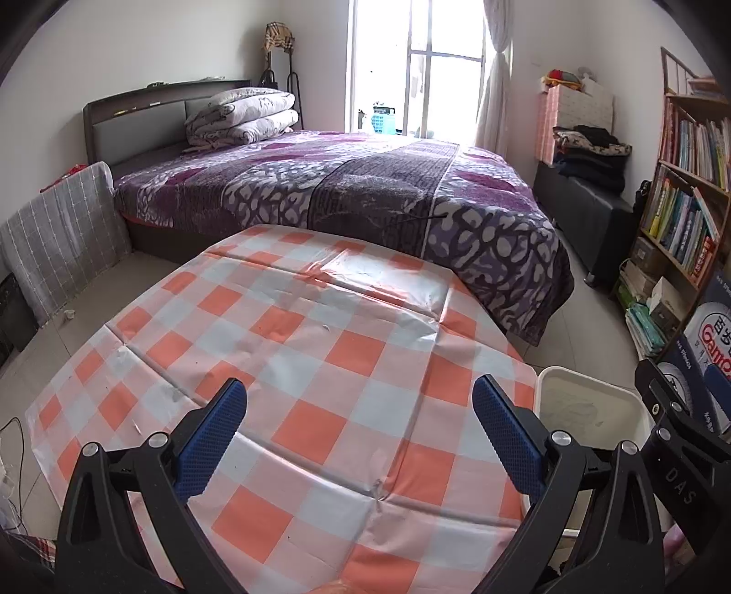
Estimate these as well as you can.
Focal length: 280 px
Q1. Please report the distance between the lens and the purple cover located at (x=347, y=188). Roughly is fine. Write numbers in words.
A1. twenty-two inches

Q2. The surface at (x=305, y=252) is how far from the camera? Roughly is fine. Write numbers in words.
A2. nineteen inches

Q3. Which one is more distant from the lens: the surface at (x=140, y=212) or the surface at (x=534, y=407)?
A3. the surface at (x=140, y=212)

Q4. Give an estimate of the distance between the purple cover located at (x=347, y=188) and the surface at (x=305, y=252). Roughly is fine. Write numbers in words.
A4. seven inches

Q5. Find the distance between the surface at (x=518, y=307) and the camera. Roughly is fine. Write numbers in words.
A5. eighteen inches

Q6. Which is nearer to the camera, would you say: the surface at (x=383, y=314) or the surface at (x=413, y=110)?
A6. the surface at (x=383, y=314)

